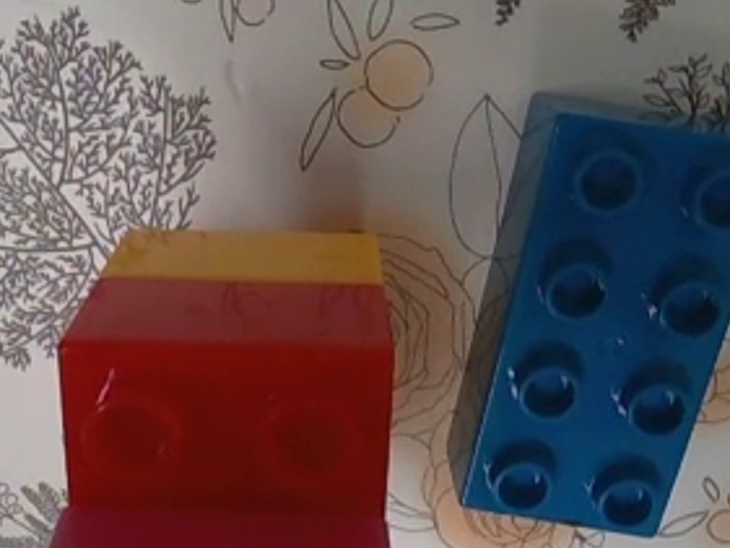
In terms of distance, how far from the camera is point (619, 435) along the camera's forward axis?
16.0cm

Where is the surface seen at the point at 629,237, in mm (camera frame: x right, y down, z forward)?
(36, -5, 150)

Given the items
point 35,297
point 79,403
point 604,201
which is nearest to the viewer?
point 79,403

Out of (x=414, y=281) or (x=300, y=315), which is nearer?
(x=300, y=315)

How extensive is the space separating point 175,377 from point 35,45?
3.39 inches

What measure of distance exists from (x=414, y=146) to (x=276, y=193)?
2.3cm

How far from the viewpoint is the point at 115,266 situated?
0.116 metres

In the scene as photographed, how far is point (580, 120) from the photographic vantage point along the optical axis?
146mm

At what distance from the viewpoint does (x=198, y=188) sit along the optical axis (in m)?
0.166

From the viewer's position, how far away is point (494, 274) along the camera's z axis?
0.166 metres

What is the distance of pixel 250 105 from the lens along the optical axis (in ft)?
0.530

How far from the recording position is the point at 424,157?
0.165 meters

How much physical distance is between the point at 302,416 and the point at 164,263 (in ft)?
0.111

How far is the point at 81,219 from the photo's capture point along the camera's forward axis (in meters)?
0.166

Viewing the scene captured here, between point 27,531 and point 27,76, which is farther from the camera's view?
point 27,531

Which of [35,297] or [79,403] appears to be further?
[35,297]

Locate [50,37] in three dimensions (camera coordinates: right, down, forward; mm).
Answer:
(-50, -38, 157)

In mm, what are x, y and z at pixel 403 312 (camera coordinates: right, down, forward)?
(6, 7, 174)

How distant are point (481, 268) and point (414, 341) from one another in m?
0.017

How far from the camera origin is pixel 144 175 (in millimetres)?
164

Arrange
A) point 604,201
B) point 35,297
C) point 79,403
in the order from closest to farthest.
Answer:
point 79,403
point 604,201
point 35,297

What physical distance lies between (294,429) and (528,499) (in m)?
0.078

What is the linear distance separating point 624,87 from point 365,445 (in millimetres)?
90
